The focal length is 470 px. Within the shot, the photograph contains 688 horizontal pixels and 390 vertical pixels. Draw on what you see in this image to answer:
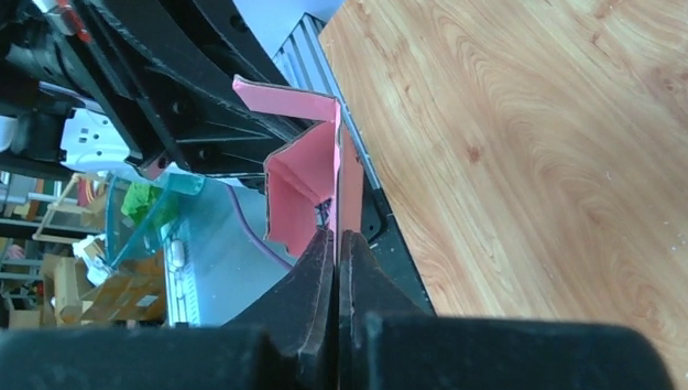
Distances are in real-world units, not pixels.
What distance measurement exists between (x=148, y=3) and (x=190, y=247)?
0.794 meters

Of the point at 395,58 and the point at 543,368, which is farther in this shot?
the point at 395,58

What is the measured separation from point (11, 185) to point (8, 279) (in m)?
4.236

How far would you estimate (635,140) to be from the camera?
0.354m

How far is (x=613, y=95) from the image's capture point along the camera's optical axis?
1.217ft

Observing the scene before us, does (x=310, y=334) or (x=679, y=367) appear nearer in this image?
(x=310, y=334)

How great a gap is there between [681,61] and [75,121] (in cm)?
54.7

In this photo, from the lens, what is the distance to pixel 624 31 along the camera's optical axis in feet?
1.220

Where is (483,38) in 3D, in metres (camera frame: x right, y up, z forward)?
(0.141, 0.159, 0.476)

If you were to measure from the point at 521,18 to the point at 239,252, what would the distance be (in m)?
0.542

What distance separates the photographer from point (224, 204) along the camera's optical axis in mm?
847

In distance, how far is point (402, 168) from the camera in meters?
0.533

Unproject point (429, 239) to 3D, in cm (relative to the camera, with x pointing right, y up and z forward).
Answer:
(8.7, -4.5, 48.5)

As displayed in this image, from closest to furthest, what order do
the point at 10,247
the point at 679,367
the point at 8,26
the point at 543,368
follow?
the point at 543,368 → the point at 8,26 → the point at 679,367 → the point at 10,247

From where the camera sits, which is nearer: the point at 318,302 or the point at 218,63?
the point at 318,302

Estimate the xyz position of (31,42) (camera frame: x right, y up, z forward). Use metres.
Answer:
(-0.157, 0.077, 0.231)

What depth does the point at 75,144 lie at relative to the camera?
48.7 cm

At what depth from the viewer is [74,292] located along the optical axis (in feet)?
10.634

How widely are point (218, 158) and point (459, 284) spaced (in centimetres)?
29.2

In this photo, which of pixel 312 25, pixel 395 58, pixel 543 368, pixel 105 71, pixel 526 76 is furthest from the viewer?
pixel 312 25

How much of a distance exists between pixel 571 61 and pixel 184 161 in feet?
1.104

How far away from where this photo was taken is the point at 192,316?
86.3cm

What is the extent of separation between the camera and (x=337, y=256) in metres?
0.117
